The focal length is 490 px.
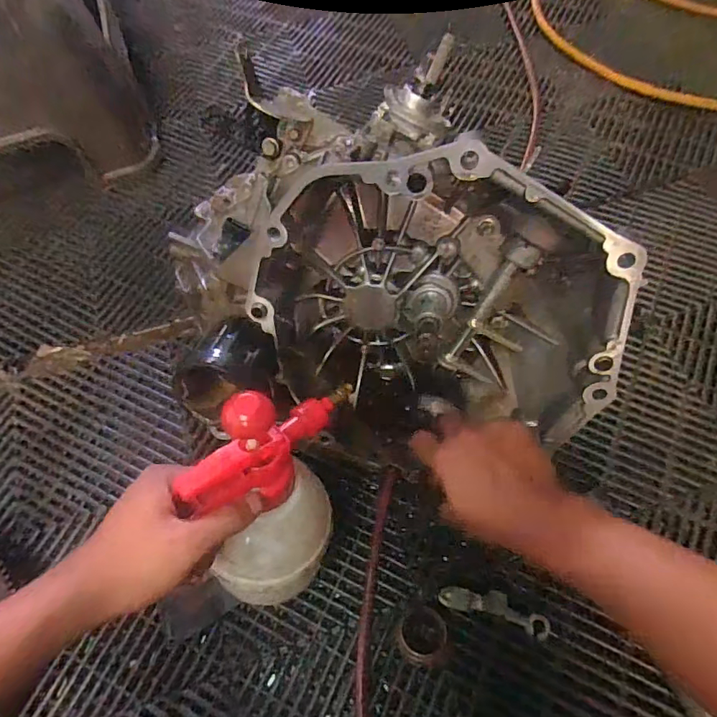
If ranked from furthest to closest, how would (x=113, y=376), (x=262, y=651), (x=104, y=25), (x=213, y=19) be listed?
1. (x=213, y=19)
2. (x=104, y=25)
3. (x=113, y=376)
4. (x=262, y=651)

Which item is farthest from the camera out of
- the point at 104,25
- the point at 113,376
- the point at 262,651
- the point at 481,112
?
the point at 481,112

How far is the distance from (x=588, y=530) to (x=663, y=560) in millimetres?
43

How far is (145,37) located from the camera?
981 millimetres

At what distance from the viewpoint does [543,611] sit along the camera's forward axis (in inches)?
19.51

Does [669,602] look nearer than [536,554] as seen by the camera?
Yes

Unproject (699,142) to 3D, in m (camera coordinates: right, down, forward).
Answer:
(0.527, -0.334, 0.765)

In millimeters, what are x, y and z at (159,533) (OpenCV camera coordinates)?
(-118, 104, 294)

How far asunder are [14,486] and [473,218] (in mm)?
587

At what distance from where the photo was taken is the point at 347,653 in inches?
19.38

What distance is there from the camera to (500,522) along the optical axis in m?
0.35

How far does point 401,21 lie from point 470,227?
2.309 ft

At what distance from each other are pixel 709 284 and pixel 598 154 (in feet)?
0.87

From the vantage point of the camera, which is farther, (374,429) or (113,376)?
(113,376)

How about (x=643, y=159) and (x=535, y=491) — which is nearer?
(x=535, y=491)

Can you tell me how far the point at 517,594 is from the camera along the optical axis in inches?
19.82

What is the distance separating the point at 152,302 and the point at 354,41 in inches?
24.60

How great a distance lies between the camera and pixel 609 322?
386 millimetres

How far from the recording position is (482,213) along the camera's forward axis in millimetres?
457

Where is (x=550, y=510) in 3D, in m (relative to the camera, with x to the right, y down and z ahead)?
(0.129, 0.102, 0.333)

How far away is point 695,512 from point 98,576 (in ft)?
1.89

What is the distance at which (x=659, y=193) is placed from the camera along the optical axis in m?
0.72

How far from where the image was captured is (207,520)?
0.30 meters
